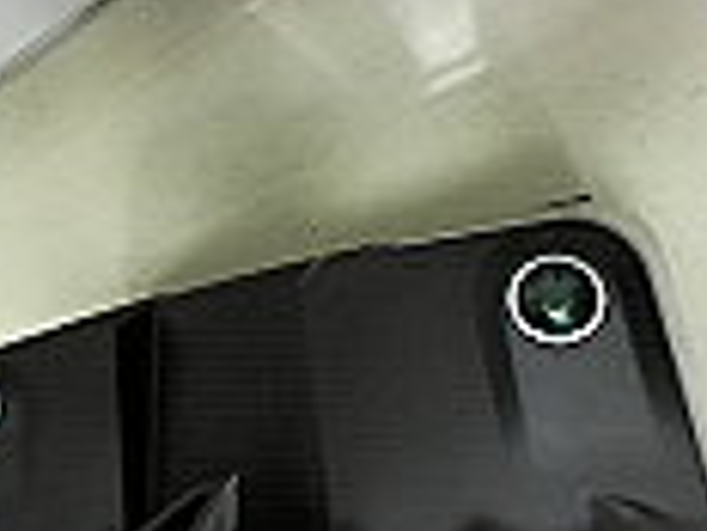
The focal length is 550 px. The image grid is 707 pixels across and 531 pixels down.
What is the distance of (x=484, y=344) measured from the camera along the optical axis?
35.4 cm

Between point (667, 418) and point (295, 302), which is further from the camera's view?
point (295, 302)

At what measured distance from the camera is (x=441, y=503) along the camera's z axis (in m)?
0.352

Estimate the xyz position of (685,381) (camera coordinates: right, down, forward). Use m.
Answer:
(0.182, 0.064, 0.311)

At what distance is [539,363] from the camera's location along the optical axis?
0.339 meters

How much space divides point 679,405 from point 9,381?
1.828 ft

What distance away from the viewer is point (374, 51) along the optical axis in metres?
0.696

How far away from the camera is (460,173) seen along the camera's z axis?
64.9cm

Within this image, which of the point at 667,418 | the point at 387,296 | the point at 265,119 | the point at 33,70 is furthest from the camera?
the point at 33,70

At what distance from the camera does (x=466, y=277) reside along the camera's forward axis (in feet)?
1.191

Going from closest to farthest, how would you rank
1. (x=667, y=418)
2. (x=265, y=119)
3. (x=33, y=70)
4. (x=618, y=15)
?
(x=667, y=418)
(x=618, y=15)
(x=265, y=119)
(x=33, y=70)

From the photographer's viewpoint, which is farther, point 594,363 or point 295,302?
point 295,302

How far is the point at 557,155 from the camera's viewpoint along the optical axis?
0.607m

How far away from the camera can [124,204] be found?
2.753 feet

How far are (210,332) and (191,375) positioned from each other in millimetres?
41

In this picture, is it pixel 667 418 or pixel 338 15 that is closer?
pixel 667 418

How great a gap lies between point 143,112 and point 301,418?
0.606m

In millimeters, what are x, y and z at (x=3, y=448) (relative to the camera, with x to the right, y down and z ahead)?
(-339, 177, 518)

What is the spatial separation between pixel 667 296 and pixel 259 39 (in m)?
0.630

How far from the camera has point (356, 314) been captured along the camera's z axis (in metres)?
0.392

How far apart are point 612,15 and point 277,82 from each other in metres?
0.407

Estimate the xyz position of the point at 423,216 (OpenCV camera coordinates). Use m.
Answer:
(0.083, -0.058, 0.663)

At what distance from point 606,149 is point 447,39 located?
0.224m
